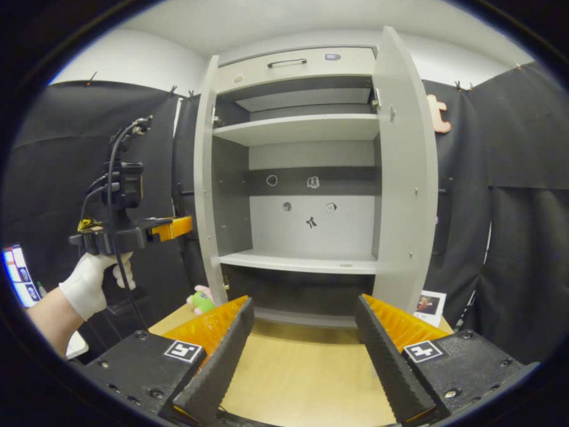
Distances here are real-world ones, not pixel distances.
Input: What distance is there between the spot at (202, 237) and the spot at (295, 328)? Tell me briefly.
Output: Straight line: 56.5 cm.
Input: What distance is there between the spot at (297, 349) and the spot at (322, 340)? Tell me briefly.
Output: Straight line: 10.6 cm.
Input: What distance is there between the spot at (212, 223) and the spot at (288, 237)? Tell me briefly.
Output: Straight line: 41.6 cm.
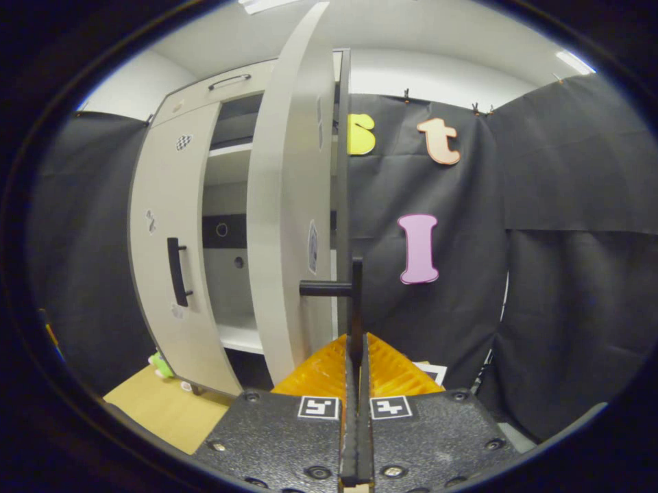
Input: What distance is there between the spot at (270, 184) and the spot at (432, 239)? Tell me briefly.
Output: Straight line: 86.8 cm.
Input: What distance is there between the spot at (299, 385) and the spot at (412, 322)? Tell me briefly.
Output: Straight line: 93.5 cm.
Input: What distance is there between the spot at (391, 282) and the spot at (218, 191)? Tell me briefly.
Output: Straight line: 78.9 cm.
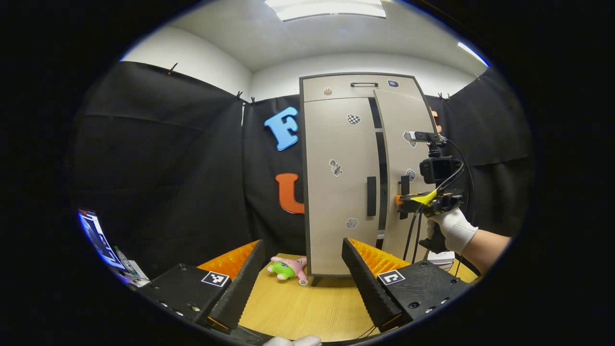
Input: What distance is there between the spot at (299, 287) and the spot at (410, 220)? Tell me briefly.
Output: Straight line: 62.7 cm.
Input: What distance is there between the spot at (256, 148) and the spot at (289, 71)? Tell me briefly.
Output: Straight line: 86.2 cm.
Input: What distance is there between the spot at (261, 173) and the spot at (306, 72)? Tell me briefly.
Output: Straight line: 103.4 cm.
